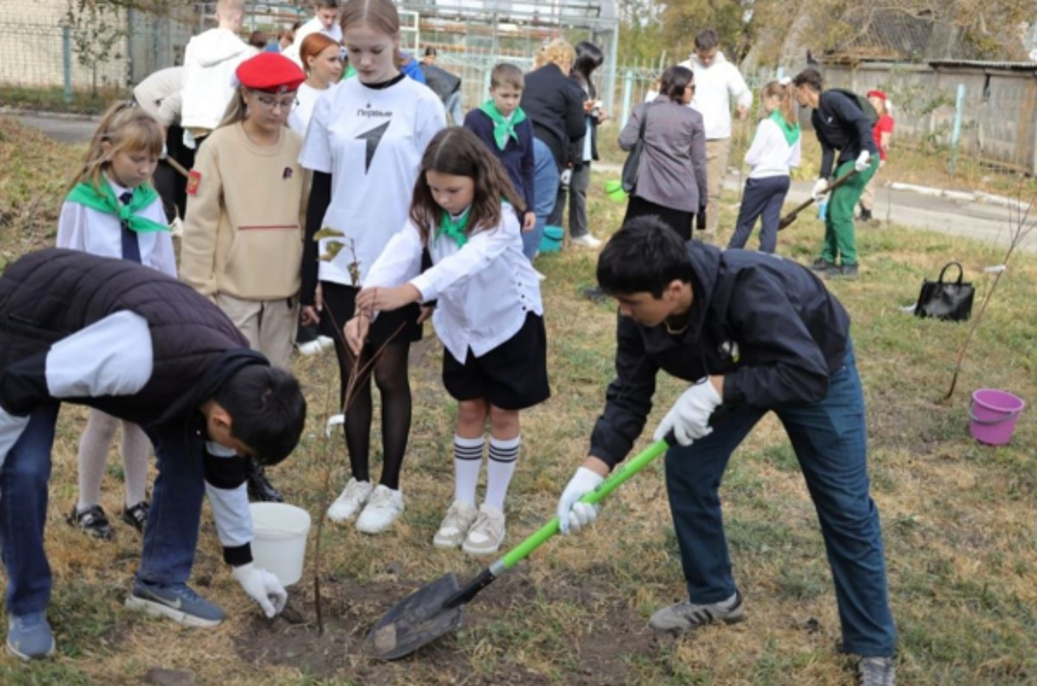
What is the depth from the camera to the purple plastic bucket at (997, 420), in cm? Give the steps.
Edges: (997, 389), (997, 445)
True span across the view ≈ 27.1 cm
Span in the image = 445 − 389 = 56 px
Focal length ≈ 1060 px
Distance = focal length × true span ÷ span in the image = 1060 × 27.1 ÷ 56 = 513.0 cm
